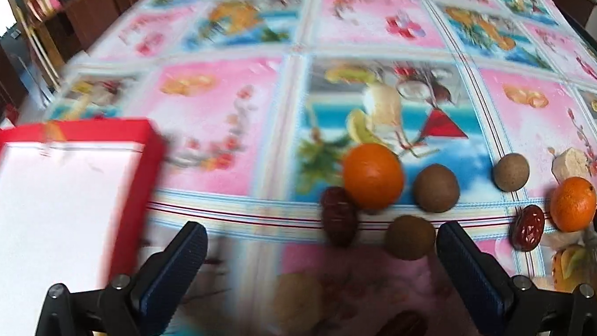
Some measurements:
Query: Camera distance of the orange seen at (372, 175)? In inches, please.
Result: About 4.6 in from the camera.
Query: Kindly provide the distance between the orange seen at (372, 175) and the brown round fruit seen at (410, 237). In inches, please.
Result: approx 1.3 in
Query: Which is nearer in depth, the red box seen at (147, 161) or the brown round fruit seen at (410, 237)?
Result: The brown round fruit is closest.
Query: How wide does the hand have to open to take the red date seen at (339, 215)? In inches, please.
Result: roughly 0.7 in
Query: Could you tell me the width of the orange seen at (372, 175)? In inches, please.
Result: 1.1 in
